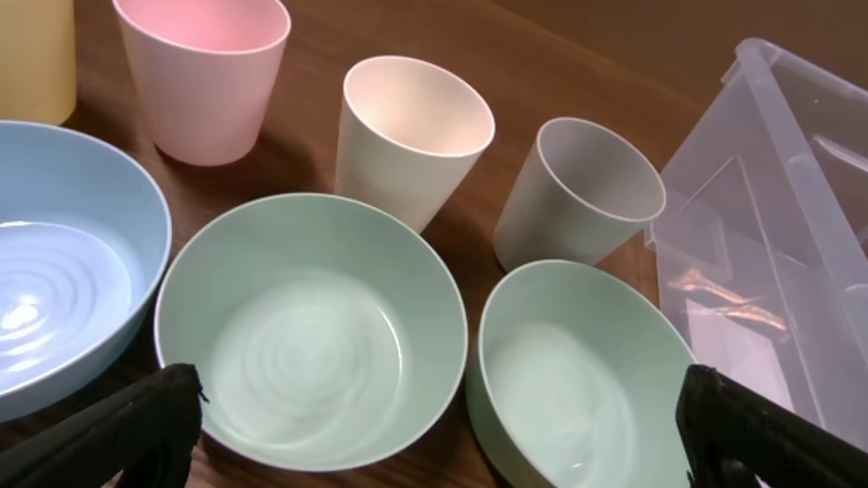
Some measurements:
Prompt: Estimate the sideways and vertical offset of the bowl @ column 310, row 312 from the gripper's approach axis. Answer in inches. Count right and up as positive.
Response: (-2.5, -3.1)

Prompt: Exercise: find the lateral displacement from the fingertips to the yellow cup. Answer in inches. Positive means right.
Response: -7.5

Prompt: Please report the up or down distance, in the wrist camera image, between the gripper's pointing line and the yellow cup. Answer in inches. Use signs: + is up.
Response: 1.1

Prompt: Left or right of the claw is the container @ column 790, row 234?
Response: right

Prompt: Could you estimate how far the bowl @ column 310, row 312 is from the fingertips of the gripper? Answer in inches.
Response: 6.3

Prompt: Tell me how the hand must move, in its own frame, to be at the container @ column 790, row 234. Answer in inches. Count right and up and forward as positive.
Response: (6.4, -1.5, 5.3)

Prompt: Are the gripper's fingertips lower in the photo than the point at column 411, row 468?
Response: no

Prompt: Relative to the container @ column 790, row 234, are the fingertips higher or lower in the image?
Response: lower

